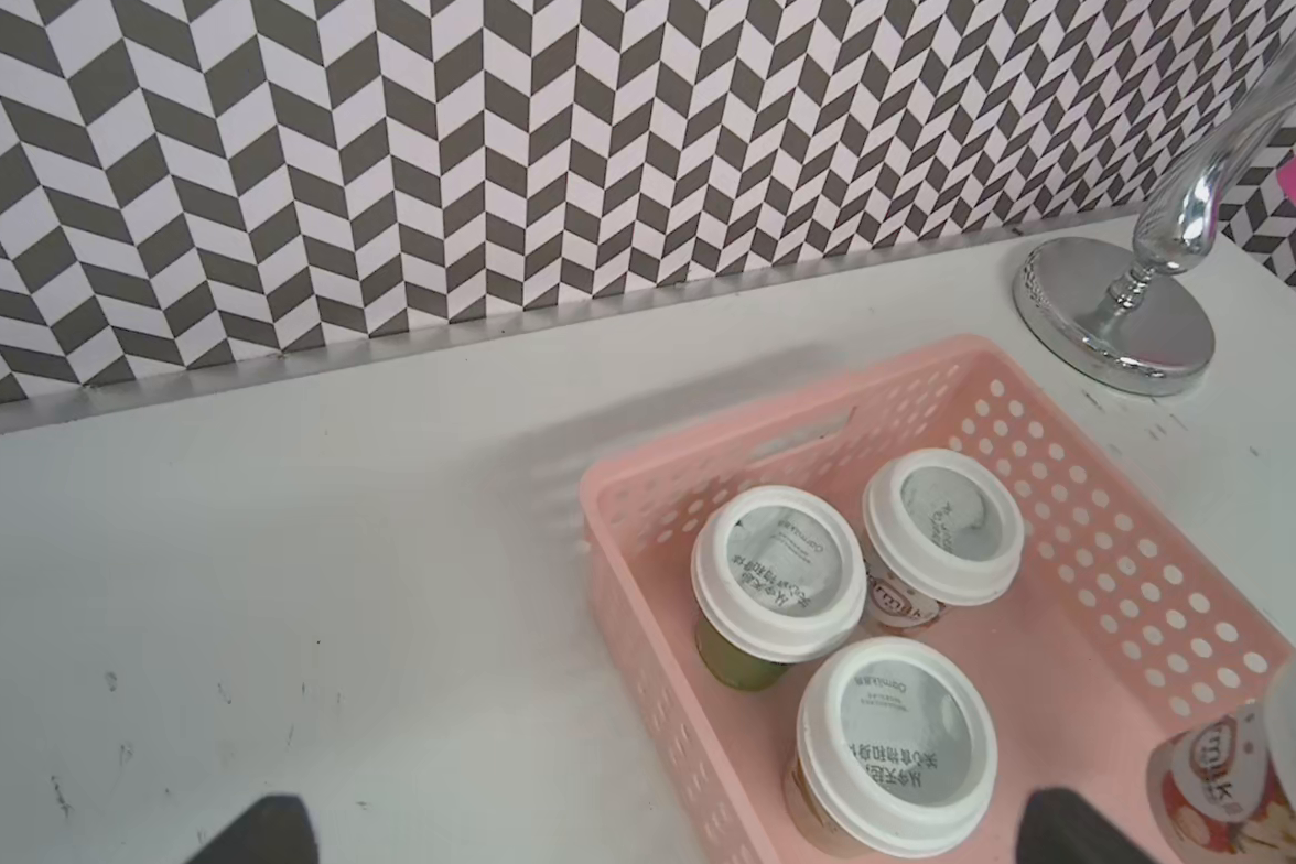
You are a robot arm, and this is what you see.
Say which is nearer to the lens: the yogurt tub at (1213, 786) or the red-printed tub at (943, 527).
The yogurt tub

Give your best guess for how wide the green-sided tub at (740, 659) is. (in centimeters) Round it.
About 7 cm

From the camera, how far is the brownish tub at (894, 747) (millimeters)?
About 273 mm

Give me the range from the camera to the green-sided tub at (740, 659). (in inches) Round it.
About 13 in

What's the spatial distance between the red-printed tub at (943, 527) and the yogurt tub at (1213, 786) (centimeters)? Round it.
About 12 cm

